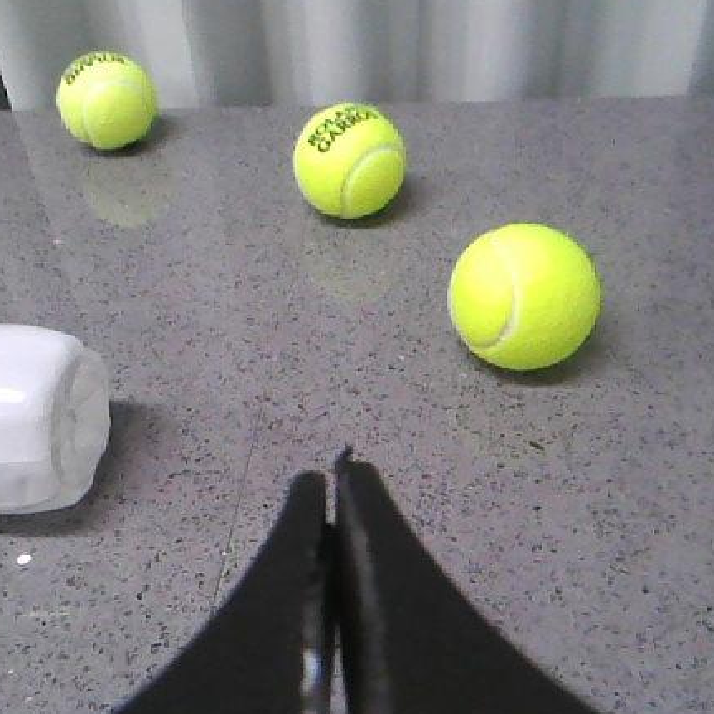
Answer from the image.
Prompt: Width across the tennis ball near (522, 290), please. I need it in centimetres. No need to be exact. Use a full sentence.
Response: Edge to edge, the tennis ball near (522, 290) spans 7 centimeters.

Prompt: How far away from the viewer does the tennis ball near (522, 290) sit? I need it in centimetres. No need to be exact. Use a full sentence.
Response: The tennis ball near (522, 290) sits 35 centimeters from the camera.

